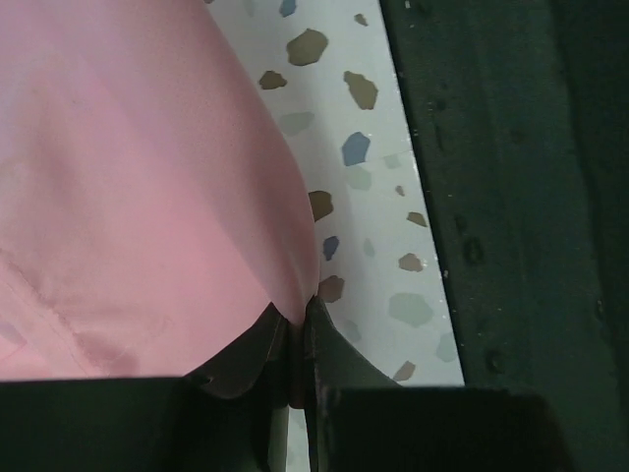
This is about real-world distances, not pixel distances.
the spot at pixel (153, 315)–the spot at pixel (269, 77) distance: 0.127 m
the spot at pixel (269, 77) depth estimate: 0.173 m
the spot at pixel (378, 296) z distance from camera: 0.181 m
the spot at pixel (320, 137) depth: 0.174 m
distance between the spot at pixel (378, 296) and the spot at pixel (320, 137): 0.079 m
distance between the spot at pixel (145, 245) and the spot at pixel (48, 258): 0.051 m
